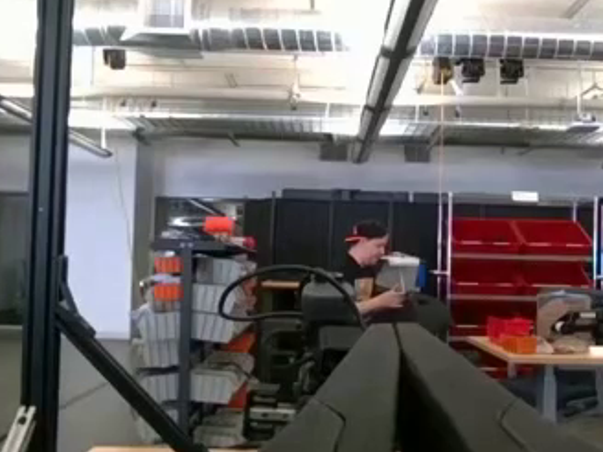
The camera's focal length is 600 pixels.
Given the spot at (261, 19) and the spot at (284, 210), the farther one from the lens is the spot at (284, 210).
Between the spot at (596, 331) and the spot at (486, 298), the nearer to the camera turns out to be the spot at (596, 331).
The spot at (482, 232) and the spot at (300, 206) are 135 cm apart.
